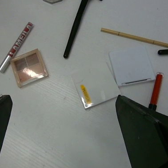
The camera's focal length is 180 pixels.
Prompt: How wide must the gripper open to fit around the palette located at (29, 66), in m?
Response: From the image, the width of the palette located at (29, 66) is estimated at 0.069m.

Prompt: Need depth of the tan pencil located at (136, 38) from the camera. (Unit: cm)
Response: The camera is separated from the tan pencil located at (136, 38) by 37.0cm.

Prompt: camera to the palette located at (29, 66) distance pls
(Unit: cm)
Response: Measured from the camera, the palette located at (29, 66) is 37.7cm away.

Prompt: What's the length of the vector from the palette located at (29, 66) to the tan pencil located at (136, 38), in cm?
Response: The real-world distance between the palette located at (29, 66) and the tan pencil located at (136, 38) is approximately 23.7cm.

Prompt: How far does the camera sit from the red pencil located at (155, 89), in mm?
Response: In this image, the depth of the red pencil located at (155, 89) is roughly 329mm.

